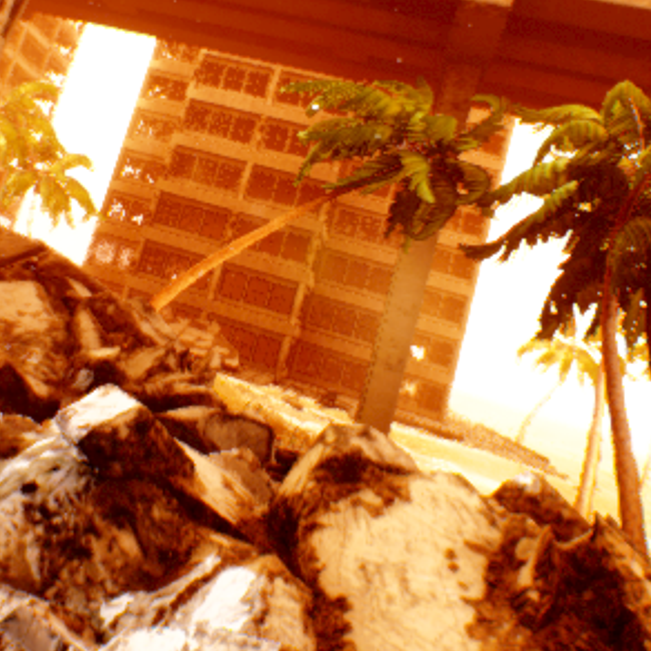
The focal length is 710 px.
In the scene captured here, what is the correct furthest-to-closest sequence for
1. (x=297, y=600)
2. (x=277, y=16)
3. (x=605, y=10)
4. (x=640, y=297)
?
(x=277, y=16) → (x=605, y=10) → (x=640, y=297) → (x=297, y=600)

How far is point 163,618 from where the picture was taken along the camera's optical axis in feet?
16.8

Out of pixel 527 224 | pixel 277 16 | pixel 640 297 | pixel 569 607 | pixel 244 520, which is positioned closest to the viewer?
pixel 569 607

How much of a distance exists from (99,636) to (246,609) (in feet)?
3.41

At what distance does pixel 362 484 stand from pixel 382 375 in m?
20.1

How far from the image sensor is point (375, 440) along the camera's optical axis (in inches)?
282

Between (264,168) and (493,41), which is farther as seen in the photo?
(264,168)

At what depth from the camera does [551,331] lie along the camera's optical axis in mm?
21493

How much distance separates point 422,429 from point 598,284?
64.9 feet

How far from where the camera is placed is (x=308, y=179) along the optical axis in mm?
40920

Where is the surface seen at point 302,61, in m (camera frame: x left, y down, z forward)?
(1.17, -13.30, 34.18)

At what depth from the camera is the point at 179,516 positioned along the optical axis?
605 centimetres

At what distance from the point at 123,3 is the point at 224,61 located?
33.1 feet

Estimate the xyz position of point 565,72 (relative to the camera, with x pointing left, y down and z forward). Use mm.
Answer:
(-9682, -10502, 29403)

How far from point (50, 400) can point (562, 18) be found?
22.8 metres

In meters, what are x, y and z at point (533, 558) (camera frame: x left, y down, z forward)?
(-1.47, 1.62, 5.96)

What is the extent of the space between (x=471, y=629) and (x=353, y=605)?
2.67 ft

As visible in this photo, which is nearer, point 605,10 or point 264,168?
point 605,10

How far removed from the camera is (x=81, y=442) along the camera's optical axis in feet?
17.5

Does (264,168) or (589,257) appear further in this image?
(264,168)

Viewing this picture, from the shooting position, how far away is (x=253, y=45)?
110ft

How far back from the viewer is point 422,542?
625 centimetres

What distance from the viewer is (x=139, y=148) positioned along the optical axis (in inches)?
1823
